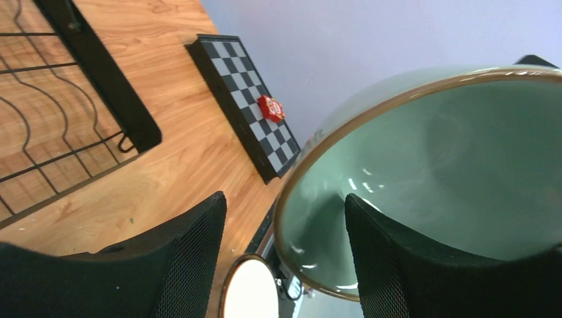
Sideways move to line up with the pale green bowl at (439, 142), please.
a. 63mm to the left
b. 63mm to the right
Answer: b
